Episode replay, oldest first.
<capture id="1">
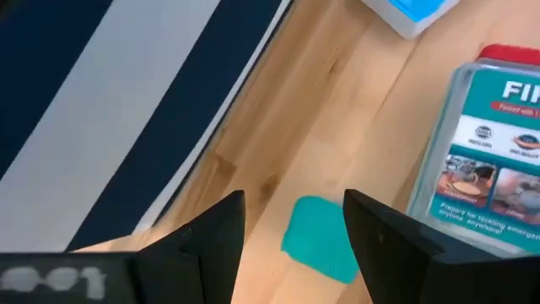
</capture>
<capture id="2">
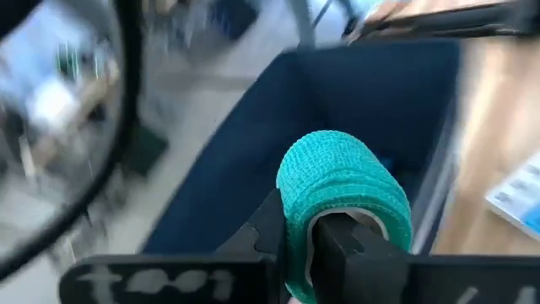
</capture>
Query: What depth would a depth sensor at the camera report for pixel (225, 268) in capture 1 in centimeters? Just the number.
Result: 7.7
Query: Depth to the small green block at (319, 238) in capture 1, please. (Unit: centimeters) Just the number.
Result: 18.5
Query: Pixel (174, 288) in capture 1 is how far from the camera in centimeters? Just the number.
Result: 4.5
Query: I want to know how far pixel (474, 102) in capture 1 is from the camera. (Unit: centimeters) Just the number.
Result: 16.0
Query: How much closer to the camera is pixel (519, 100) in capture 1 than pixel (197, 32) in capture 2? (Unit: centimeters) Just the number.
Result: 332.9
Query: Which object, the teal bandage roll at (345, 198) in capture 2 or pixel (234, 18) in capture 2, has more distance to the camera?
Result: pixel (234, 18) in capture 2
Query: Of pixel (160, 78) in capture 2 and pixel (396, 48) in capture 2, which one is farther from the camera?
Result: pixel (160, 78) in capture 2
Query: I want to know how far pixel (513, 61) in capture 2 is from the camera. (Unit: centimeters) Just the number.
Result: 48.7
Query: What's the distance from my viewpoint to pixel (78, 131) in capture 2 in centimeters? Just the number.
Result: 257.2
